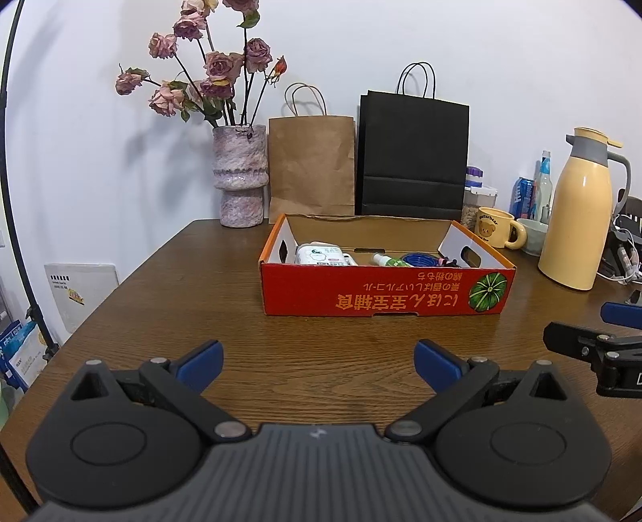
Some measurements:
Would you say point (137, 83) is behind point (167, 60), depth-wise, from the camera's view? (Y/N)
N
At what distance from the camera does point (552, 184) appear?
27.3 in
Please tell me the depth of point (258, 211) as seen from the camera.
27.7 in
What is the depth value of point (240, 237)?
24.8 in
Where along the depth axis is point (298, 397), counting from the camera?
9.7 in
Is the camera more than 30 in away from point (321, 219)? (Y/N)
N
